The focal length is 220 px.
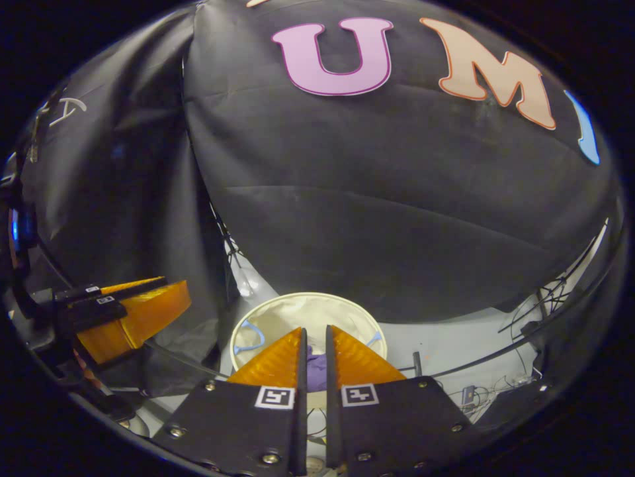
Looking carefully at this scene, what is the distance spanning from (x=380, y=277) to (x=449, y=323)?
1.357 ft

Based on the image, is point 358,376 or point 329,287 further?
point 329,287

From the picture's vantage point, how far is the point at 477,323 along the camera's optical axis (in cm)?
60.0

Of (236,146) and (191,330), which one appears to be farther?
(191,330)

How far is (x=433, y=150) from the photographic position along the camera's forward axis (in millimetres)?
362

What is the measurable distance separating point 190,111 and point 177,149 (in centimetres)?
14.4

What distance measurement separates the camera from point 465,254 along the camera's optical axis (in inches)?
18.36

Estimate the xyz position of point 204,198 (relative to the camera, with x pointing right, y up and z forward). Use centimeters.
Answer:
(-38.2, 15.7, 63.1)

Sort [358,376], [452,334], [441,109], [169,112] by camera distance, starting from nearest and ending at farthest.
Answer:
[358,376] < [441,109] < [169,112] < [452,334]

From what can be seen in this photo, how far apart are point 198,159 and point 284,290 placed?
65.1 centimetres

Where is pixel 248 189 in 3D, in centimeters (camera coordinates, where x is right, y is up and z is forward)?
(-20.2, 16.3, 57.9)

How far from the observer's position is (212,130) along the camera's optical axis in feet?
1.579

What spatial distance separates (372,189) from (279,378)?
469 millimetres

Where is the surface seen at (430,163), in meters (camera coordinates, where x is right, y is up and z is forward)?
(0.245, 0.184, 0.382)

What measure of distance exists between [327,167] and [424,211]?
0.852 feet

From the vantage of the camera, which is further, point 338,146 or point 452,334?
point 452,334

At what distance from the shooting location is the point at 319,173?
0.492 meters

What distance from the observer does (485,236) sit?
415mm

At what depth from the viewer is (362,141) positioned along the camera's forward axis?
0.413 m

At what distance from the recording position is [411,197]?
446 mm

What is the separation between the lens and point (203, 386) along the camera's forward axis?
2.13 inches

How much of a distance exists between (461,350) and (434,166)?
73.3cm

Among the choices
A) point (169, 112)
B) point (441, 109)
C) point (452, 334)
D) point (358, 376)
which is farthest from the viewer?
point (452, 334)
